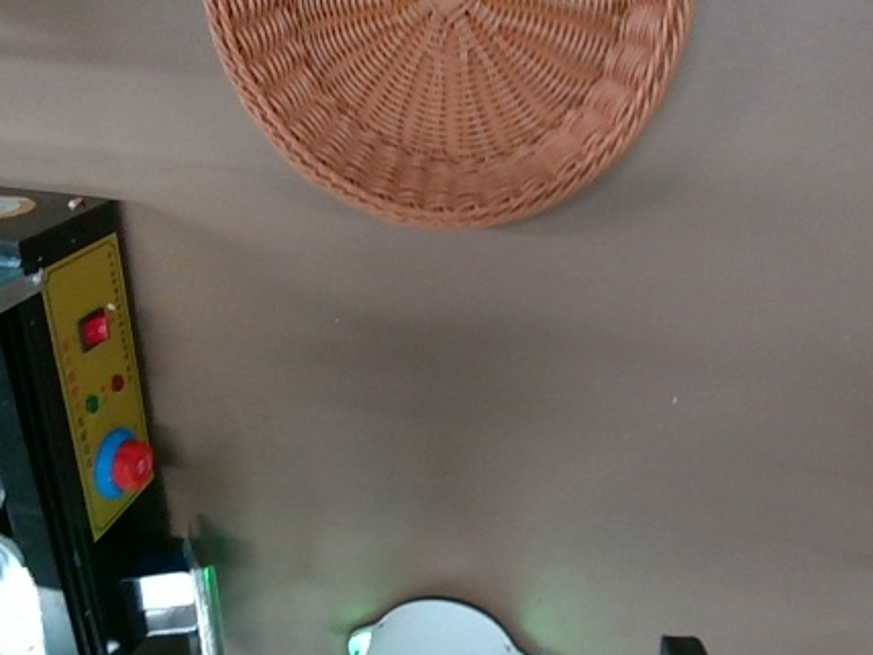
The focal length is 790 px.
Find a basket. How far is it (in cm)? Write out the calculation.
Pixel: (451, 58)
Endpoints: (223, 61), (676, 61)
Size in pixels = 676 - 223 = 453 px
Physical size ~ 27.8 cm
Distance = focal length * physical size / size in pixels = 790 * 27.8 / 453 = 48.5 cm
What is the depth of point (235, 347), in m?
0.659
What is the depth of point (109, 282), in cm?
60.5
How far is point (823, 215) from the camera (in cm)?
54.0
